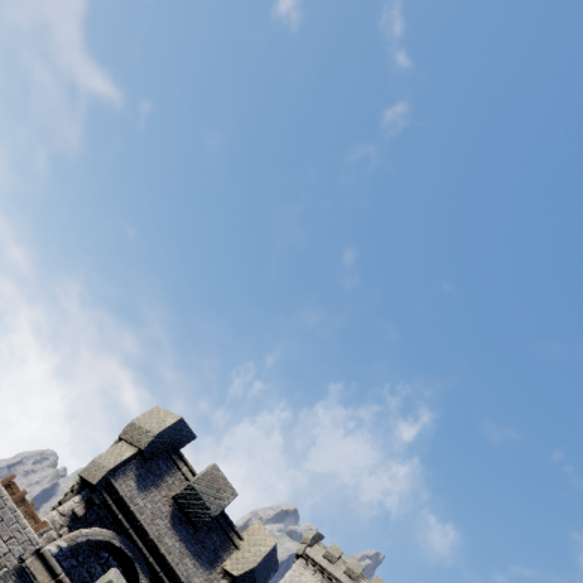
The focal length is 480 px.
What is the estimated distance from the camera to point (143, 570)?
42.2 ft

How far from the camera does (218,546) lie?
47.0 ft

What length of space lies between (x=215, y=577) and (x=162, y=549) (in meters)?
1.94

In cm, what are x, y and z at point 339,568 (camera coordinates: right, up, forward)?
(470, -2779, 4465)

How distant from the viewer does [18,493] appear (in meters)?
11.8

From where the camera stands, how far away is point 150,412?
15.9m

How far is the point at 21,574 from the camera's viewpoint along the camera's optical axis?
793 centimetres

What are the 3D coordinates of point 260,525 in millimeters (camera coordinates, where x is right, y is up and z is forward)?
(-1128, -8163, 15557)

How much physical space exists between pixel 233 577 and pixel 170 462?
4166 mm

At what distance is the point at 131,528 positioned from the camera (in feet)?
43.5

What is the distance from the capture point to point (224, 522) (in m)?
14.9

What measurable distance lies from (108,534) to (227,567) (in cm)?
387

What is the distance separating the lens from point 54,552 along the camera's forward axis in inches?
468

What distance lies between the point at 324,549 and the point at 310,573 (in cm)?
287

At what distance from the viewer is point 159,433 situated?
48.9 feet

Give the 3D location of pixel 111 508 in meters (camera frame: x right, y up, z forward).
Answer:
(-5.47, -6.59, 13.28)
